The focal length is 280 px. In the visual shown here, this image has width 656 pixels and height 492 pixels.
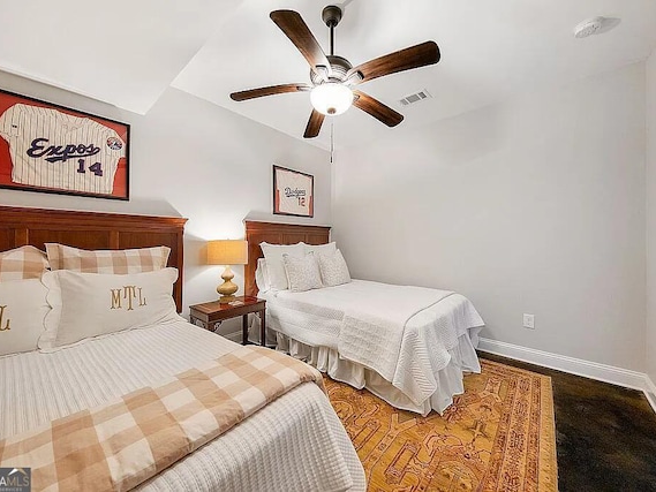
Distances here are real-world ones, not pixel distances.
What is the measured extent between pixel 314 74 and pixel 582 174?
2.44m

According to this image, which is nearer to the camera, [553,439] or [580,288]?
[553,439]

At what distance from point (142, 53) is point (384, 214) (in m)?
2.86

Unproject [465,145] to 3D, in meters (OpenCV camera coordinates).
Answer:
(1.49, -1.09, 3.10)

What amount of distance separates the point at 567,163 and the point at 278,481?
3180 millimetres

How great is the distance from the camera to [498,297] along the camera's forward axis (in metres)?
2.90

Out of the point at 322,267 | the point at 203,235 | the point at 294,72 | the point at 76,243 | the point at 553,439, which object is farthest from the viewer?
the point at 322,267

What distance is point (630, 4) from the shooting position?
5.62ft

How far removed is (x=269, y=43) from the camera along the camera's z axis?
2.01 m

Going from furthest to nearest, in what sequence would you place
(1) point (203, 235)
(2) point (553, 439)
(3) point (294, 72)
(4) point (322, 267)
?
(4) point (322, 267)
(1) point (203, 235)
(3) point (294, 72)
(2) point (553, 439)

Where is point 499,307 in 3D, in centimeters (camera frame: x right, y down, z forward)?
(174, 62, 290)

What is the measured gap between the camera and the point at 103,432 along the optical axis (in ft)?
2.58

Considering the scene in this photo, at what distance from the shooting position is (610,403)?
6.75ft

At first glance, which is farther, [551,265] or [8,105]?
[551,265]

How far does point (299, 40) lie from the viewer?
1462 millimetres

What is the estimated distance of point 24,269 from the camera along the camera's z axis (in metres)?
1.54

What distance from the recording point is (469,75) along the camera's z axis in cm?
243

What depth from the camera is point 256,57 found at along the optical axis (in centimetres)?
217

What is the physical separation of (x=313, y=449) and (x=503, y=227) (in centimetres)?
275

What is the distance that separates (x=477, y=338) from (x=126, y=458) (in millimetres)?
3089

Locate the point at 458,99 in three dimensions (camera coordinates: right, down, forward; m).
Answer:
(1.29, -1.45, 2.83)

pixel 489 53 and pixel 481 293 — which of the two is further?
pixel 481 293

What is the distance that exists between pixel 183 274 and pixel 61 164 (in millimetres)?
1182
